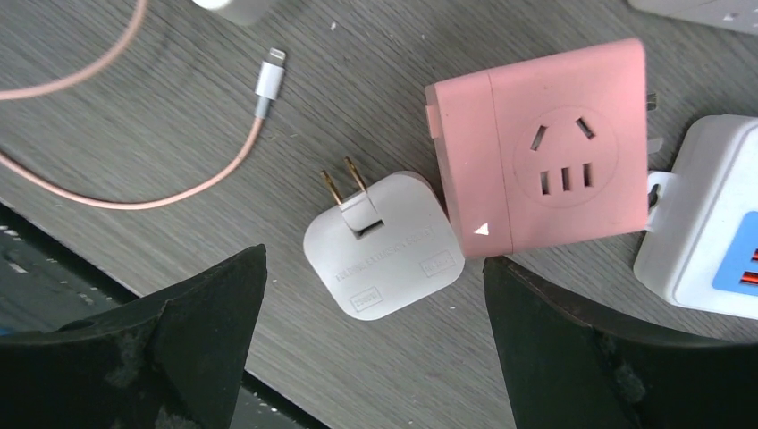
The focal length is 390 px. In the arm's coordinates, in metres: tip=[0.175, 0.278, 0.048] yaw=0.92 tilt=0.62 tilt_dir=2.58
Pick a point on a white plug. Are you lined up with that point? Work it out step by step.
White plug: pixel (695, 264)
Going straight down, the gripper lands at: (378, 238)
Error right in the image ~ 0.129 m
Error up in the image ~ -0.002 m
Image right, in the arm's axes = (cos(yaw), sin(yaw)) = (cos(0.92), sin(0.92)) = (0.606, 0.796)
Image up, in the arm's axes = (-sin(yaw), cos(yaw)) = (-0.796, 0.606)
Move = error right * image right + error up * image up = 0.129 * (0.606, 0.796) + (-0.002) * (-0.796, 0.606) = (0.080, 0.101) m
New position = tip + move = (0.175, 0.278) + (0.080, 0.101) = (0.255, 0.379) m
Length of the move = sqrt(0.080**2 + 0.101**2) = 0.129 m
Lined up (within 0.02 m)? 0.129 >= 0.02, so no
